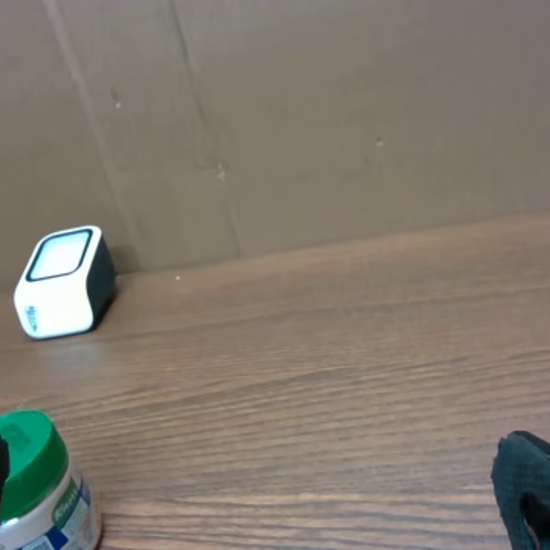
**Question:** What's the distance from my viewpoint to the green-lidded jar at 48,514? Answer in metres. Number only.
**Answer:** 0.264

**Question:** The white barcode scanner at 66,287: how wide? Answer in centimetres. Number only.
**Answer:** 11.6

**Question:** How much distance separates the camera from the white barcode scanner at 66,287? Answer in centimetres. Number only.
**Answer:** 55.0

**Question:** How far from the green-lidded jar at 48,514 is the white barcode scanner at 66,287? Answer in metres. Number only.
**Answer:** 0.324

